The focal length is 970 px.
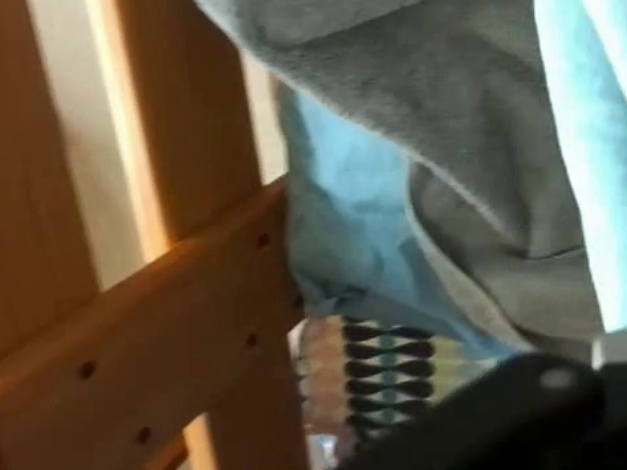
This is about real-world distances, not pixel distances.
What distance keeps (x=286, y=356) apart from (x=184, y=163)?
0.756 ft

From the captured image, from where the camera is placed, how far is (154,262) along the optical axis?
2.595 feet

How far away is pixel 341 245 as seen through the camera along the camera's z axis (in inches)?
33.57

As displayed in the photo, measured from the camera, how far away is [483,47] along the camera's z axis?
0.668 metres

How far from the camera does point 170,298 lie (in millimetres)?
774

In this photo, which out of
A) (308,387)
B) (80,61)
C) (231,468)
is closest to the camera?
(80,61)

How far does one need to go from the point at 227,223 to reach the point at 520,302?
0.829 feet

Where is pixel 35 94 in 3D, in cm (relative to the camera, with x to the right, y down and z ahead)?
(-17.6, -9.3, 68.4)

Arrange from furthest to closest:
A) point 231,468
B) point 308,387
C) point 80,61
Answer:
point 308,387 > point 231,468 > point 80,61

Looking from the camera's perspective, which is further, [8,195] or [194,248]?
[194,248]

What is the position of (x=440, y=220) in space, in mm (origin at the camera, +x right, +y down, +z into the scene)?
(98, -11, 749)

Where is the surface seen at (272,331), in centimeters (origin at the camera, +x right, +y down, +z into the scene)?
(-3.3, 8.6, 90.1)

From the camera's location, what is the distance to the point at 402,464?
0.345 ft

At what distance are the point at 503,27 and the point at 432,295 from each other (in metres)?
0.249

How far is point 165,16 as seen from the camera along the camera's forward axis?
2.557 ft

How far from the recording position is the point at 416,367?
3.166 feet

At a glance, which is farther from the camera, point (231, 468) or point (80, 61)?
point (231, 468)

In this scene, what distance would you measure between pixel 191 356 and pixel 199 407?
0.045m

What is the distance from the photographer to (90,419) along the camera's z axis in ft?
2.355

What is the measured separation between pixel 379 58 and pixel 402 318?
27.8cm

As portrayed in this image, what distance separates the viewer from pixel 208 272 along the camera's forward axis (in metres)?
0.807

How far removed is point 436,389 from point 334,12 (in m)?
0.449
